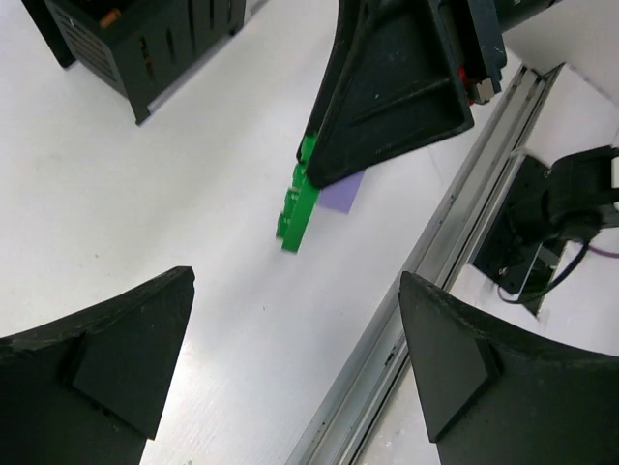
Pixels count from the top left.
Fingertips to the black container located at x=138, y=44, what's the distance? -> 29.2 cm
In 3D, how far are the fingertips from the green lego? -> 6.7 cm
